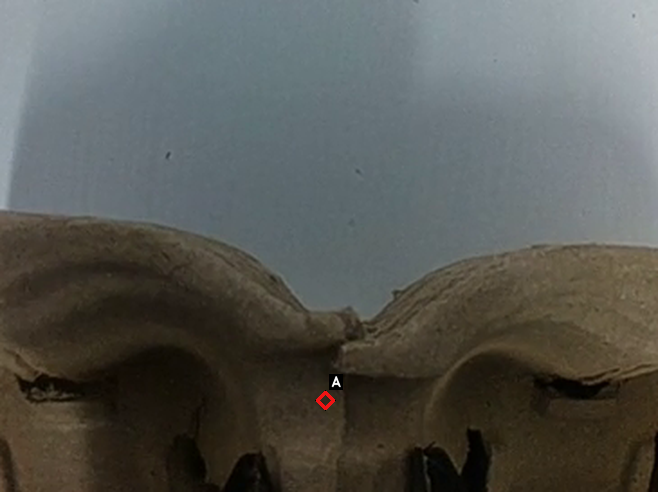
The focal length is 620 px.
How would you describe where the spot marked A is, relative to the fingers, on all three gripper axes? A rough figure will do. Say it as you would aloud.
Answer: Left: zero centimetres / up: two centimetres / forward: zero centimetres
